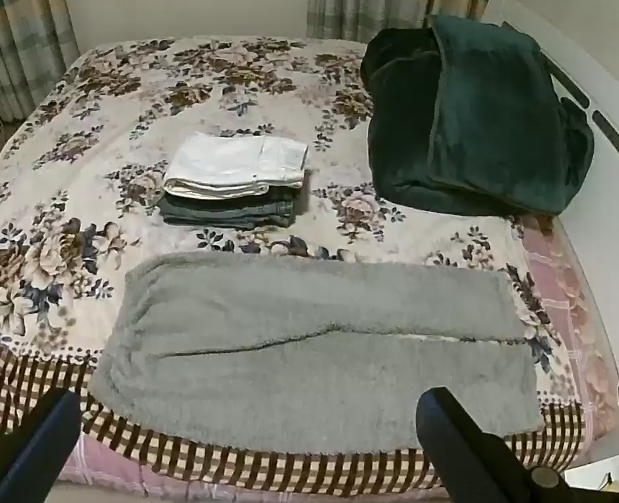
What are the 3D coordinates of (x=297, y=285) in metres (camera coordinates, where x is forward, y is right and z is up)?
(0.882, -0.026, -0.073)

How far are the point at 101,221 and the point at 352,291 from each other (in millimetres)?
637

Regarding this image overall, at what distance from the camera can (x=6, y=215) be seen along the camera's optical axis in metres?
0.923

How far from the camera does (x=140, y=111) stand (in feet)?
4.155

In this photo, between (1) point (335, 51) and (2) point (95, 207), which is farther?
(1) point (335, 51)

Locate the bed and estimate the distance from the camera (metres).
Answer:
[110,136], 1.166 metres

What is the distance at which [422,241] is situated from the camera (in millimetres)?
1018

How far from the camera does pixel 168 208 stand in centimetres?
92.4

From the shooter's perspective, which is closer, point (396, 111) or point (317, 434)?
point (317, 434)

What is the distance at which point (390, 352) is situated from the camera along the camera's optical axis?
791 mm

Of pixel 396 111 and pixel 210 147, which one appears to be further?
pixel 396 111

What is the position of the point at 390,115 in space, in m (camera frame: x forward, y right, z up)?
(1.103, 0.239, 0.384)

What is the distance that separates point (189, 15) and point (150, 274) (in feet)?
5.357

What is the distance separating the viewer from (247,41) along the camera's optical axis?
64.92 inches

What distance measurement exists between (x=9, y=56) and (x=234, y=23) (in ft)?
4.346

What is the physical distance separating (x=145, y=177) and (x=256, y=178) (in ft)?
1.221

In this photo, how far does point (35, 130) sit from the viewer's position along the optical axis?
1203mm

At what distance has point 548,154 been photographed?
96.4cm
